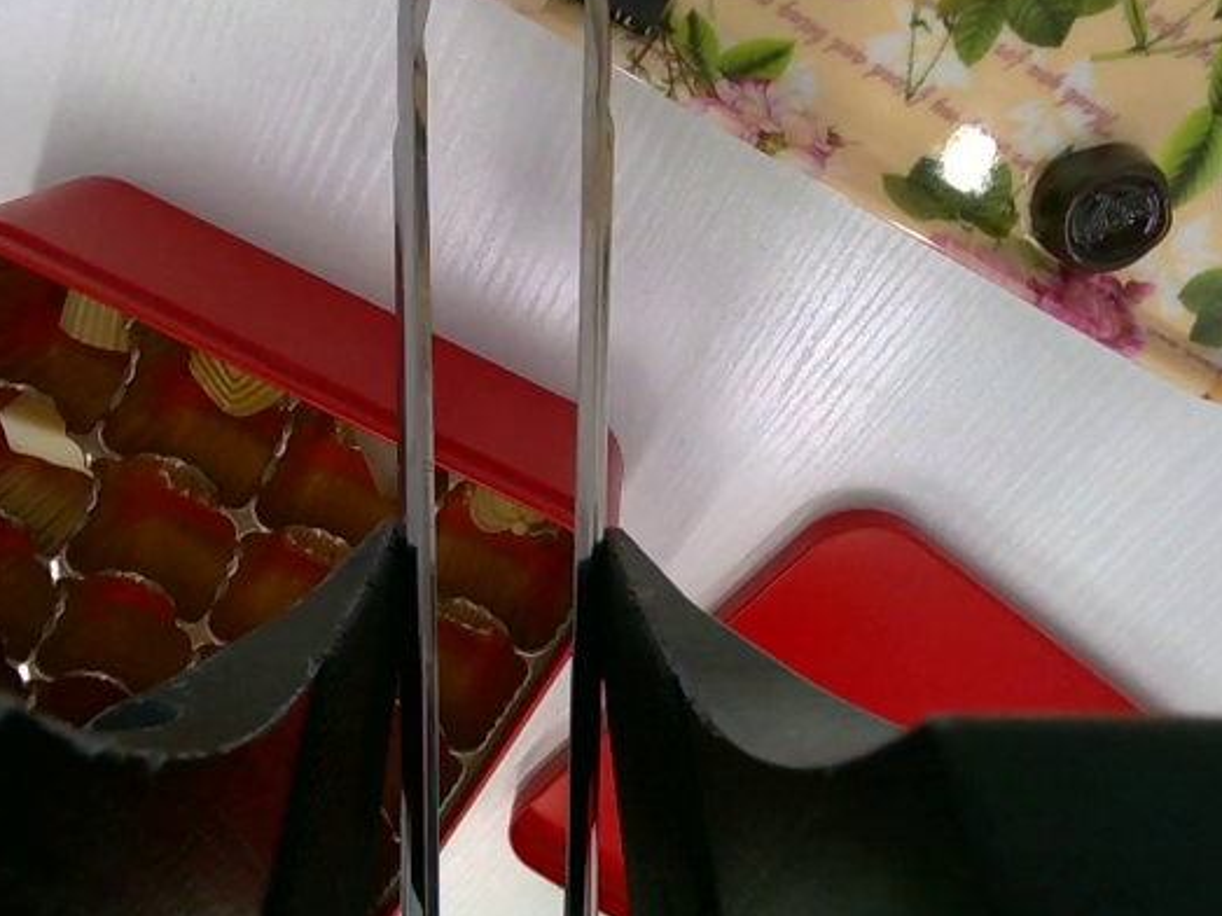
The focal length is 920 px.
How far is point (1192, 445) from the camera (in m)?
0.244
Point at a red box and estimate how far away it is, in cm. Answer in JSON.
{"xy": [195, 288], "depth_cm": 21.8}
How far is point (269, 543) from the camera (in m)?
0.267
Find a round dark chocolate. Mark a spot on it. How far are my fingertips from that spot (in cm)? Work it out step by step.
Where the fingertips would meet: at (500, 544), depth ≈ 14.9 cm
Round dark chocolate: at (1099, 211), depth ≈ 20.7 cm
Forward = object depth - fingertip depth = 20.7 - 14.9 = 5.8 cm
Right of the fingertips ≈ 13.5 cm
Down from the fingertips ≈ -6.9 cm
Total distance = sqrt(forward^2 + right^2 + down^2) = sqrt(5.8^2 + 13.5^2 + (-6.9)^2) = 16.2 cm
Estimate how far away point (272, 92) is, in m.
0.235
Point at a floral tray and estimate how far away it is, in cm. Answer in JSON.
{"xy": [912, 36], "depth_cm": 20.7}
